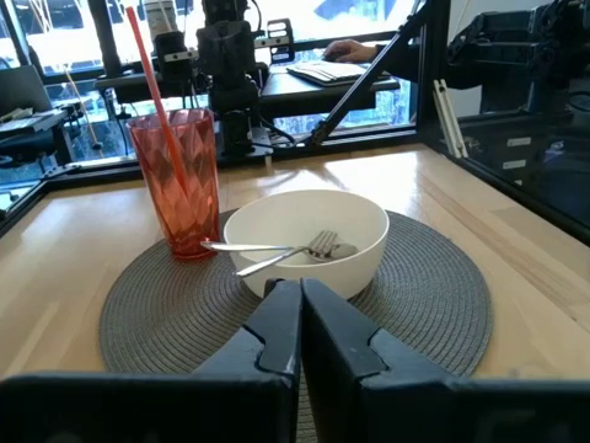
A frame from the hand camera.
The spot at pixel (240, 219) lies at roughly 406 millimetres from the camera.
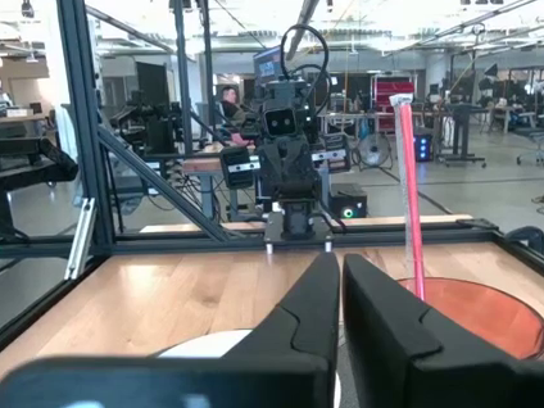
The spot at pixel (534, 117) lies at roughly 4361 millimetres from the camera.
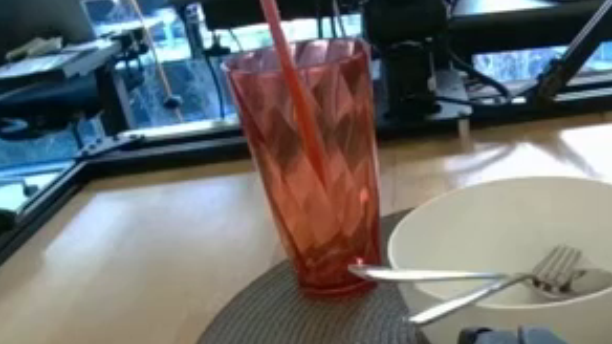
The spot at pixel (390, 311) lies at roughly 426 millimetres from the camera.
